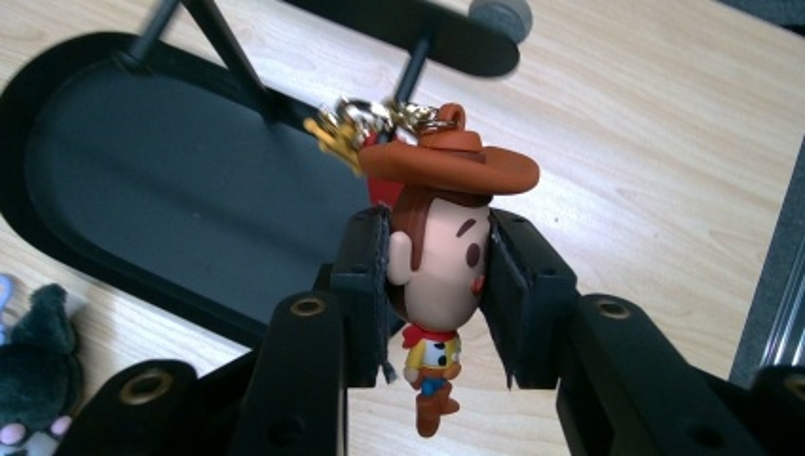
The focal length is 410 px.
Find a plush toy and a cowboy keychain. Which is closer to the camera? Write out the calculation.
Plush toy: pixel (40, 367), depth ≈ 24.1 cm
Cowboy keychain: pixel (454, 171), depth ≈ 8.1 cm
Depths: 8.1 < 24.1
Answer: cowboy keychain
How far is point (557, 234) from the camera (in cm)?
29.7
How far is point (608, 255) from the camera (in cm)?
29.8
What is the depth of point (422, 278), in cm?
9.2
